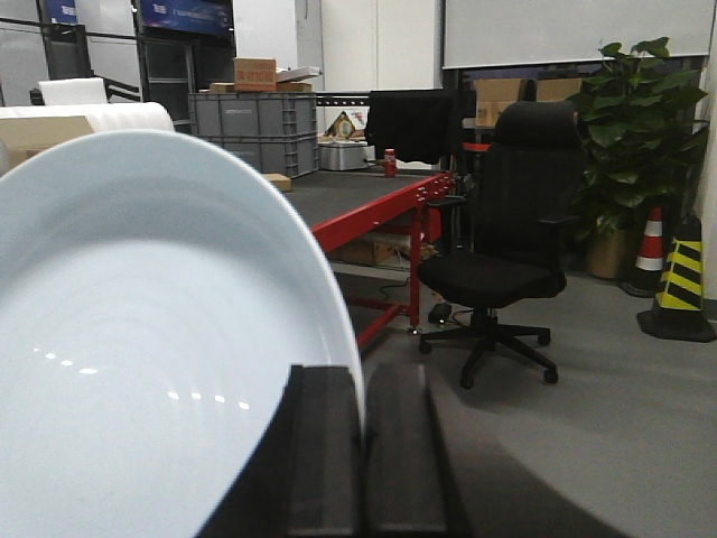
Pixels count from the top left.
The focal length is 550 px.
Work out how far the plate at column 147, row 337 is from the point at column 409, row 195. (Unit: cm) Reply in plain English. Between the plate at column 147, row 337 and the point at column 409, row 195, the distance is 232.8 cm.
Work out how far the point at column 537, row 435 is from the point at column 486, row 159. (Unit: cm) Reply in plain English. Between the point at column 537, row 435 and the point at column 486, row 159, the distance is 122.1 cm.
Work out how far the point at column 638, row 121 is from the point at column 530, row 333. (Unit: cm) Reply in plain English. Between the point at column 638, row 121 and the point at column 530, row 333, the distance is 132.4 cm.
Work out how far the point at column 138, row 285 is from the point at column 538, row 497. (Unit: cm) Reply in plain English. Between the point at column 138, row 285 and the point at column 538, row 497, the distance is 14.0 cm.
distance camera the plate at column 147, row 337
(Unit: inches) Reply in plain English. The distance from the camera to the plate at column 147, row 337 is 6.8 in.
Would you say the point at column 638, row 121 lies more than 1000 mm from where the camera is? Yes
